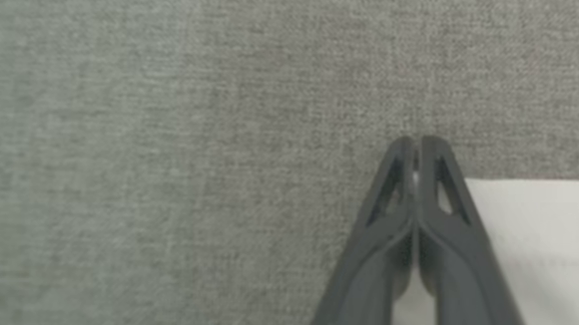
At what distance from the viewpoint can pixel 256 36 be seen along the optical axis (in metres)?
0.10

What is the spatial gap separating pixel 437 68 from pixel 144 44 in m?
0.06

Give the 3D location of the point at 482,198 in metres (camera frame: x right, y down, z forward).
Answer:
(0.035, 0.007, 0.086)

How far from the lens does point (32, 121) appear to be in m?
0.11

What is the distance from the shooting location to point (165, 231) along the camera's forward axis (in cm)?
9.8

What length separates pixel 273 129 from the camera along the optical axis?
0.10 m

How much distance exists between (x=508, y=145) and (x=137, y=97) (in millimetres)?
72

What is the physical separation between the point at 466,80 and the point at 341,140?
0.03 meters

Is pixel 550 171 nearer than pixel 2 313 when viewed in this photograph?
Yes

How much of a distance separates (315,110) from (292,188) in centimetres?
1.5

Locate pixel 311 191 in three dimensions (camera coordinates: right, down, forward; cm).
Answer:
(0.4, 0.5, 9.2)

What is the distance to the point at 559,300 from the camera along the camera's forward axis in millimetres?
82

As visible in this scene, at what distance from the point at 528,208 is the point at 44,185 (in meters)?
0.09

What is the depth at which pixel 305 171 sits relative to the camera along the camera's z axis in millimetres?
93

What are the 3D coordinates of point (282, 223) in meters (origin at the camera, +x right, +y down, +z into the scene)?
(-0.001, 0.011, 0.093)

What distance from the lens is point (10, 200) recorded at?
0.11m

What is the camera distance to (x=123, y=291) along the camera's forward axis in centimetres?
9.9

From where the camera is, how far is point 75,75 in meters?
0.11

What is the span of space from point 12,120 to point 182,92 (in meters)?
0.03
